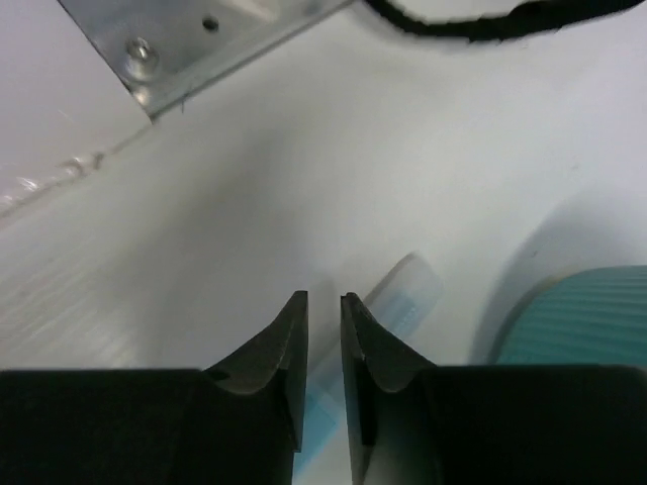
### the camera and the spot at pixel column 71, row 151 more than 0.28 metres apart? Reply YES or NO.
NO

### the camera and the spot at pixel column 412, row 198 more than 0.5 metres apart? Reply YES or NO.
NO

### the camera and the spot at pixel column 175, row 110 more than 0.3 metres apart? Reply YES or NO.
NO

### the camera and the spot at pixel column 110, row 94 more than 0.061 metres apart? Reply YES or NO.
YES

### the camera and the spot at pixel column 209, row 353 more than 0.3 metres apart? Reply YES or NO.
NO

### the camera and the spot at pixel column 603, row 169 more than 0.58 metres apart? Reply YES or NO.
NO

